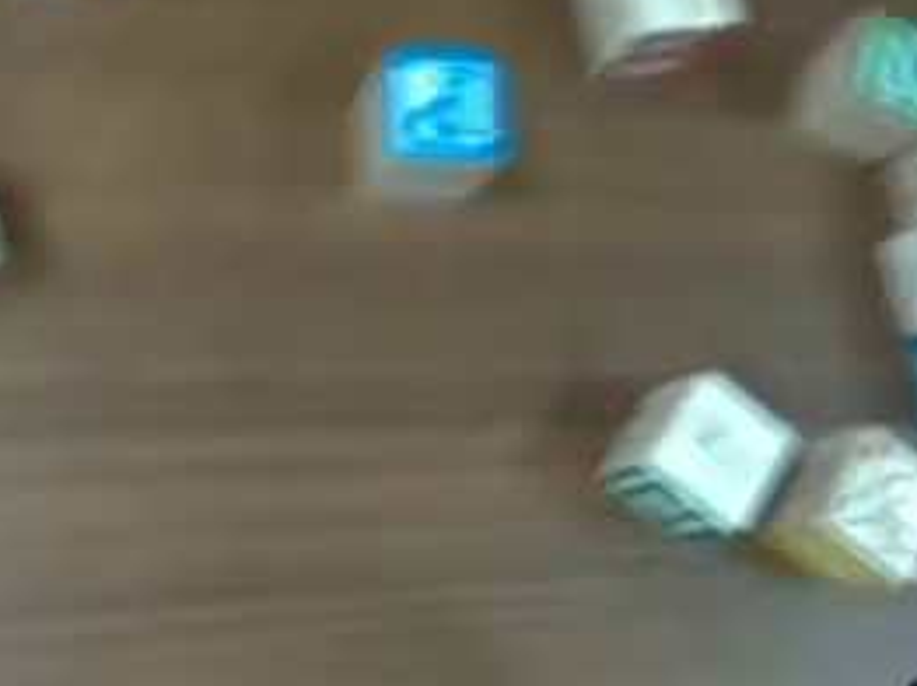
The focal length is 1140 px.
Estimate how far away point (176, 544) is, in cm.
27.6
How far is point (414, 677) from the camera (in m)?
0.280
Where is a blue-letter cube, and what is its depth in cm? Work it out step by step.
Pixel: (439, 110)
Opposite edges: (432, 43), (432, 201)
Apparent size = 201 - 43 = 158 px
Actual size ≈ 4.3 cm
Distance from the camera = focal length · actual size / apparent size = 1140 · 4.3 / 158 = 31.0 cm
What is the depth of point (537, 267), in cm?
31.3
